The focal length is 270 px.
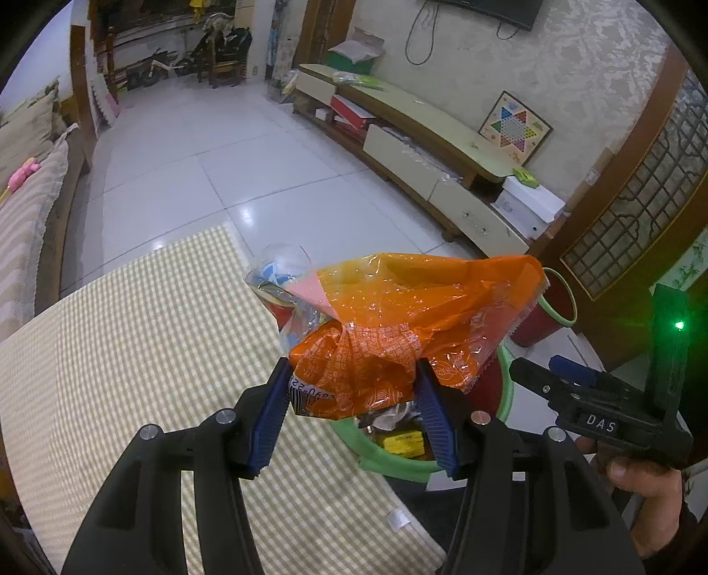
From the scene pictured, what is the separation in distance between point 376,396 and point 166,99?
3.219 m

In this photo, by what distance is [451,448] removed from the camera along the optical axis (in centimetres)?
6.3

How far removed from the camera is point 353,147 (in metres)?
1.394

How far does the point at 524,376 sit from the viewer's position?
15.7cm

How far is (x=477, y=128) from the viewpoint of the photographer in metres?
1.166

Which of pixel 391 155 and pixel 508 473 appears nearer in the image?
pixel 508 473

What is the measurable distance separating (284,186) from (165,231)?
56.6 cm

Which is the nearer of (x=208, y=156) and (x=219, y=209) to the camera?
(x=219, y=209)

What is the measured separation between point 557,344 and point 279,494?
130.7 cm

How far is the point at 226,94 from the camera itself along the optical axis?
1874 mm

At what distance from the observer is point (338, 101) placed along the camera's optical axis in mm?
1283

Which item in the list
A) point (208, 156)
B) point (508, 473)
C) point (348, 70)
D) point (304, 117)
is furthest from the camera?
point (304, 117)

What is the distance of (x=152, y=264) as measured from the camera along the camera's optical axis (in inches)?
12.23

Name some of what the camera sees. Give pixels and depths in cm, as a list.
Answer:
- table (131,336): 24.9 cm
- orange wrapper (398,327): 10.6 cm

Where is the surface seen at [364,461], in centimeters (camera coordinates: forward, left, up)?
(23.0, -1.0, -17.1)

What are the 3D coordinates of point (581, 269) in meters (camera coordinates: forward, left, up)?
(0.975, -1.087, 0.099)

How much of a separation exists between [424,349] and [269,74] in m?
3.280

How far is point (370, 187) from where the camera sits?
1298mm
